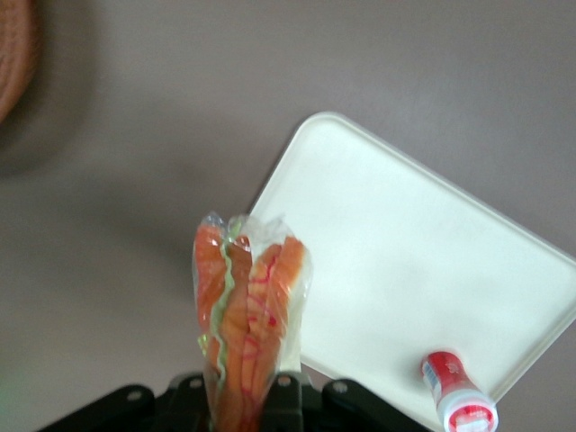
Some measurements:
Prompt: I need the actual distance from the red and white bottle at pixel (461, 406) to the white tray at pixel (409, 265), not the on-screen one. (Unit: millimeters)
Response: Roughly 148 millimetres.

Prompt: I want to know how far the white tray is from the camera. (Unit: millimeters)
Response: Roughly 390 millimetres.

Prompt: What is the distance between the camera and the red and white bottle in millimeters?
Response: Roughly 346 millimetres.

